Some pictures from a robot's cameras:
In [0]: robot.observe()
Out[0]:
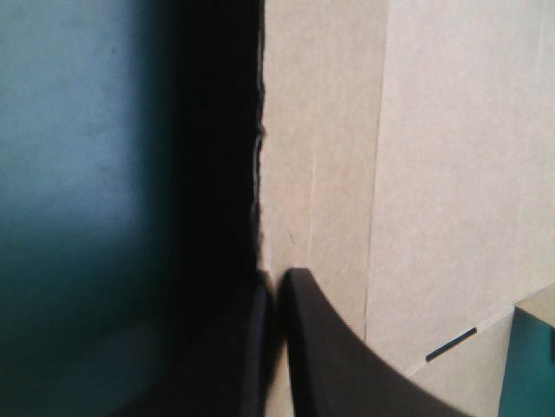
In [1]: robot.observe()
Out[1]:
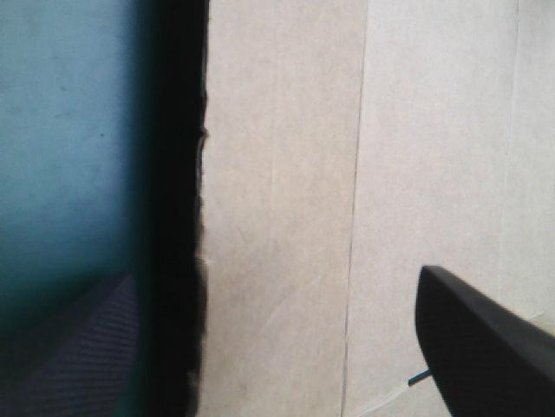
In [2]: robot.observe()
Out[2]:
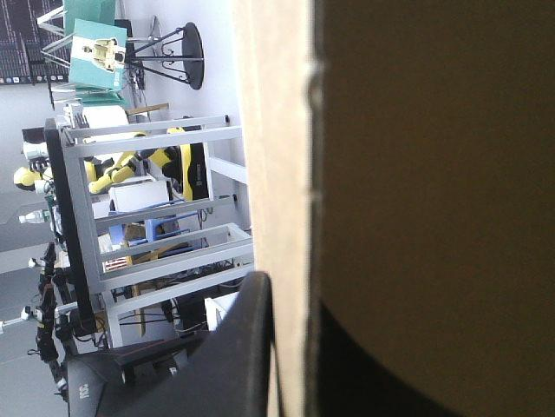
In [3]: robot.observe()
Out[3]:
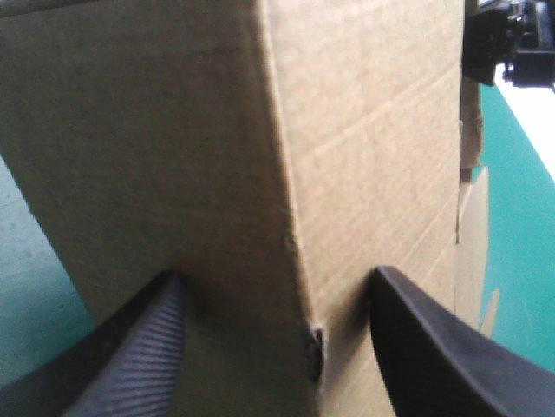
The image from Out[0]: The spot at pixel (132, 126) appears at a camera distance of 0.113 m.
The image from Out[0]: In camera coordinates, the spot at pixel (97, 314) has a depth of 0.114 m.
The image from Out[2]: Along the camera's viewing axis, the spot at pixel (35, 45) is 4.236 m out.
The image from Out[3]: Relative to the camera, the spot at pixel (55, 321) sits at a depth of 0.336 m.
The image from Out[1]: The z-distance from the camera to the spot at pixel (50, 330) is 0.085 m.
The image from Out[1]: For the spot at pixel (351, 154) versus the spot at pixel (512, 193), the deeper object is the spot at pixel (512, 193).
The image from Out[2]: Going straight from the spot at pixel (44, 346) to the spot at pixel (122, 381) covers 0.760 m.
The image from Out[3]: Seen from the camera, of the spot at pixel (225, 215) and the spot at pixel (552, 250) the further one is the spot at pixel (552, 250).
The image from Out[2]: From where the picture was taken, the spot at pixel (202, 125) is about 2.625 m away.
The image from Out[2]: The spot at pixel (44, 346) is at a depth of 2.189 m.
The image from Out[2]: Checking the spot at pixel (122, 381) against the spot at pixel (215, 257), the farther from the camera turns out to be the spot at pixel (215, 257).
